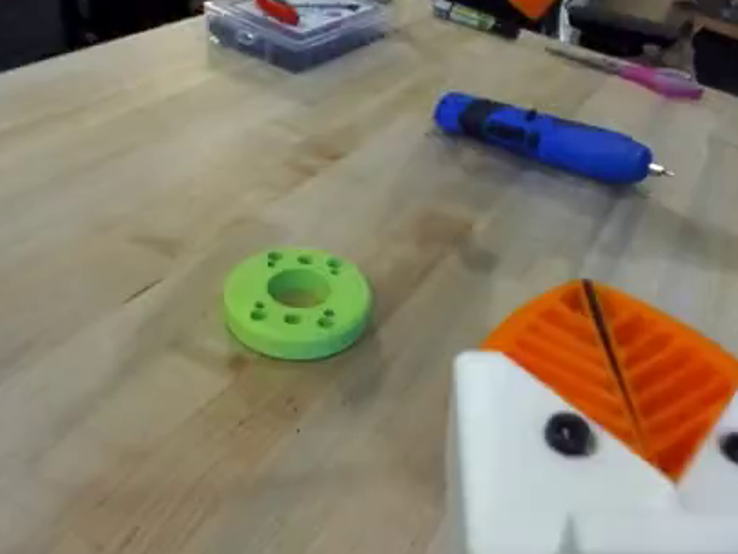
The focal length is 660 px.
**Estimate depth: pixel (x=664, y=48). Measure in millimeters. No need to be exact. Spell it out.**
one thousand three hundred twenty-nine millimetres

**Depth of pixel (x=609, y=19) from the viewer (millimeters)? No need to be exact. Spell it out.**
one thousand three hundred seven millimetres

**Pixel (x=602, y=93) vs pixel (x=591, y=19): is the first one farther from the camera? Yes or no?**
no

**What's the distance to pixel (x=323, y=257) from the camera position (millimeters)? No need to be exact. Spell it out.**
four hundred thirty millimetres

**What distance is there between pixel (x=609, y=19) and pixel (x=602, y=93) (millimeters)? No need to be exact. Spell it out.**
six hundred thirty-eight millimetres

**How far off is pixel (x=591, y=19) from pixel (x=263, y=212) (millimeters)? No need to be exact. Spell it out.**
one thousand eighty millimetres

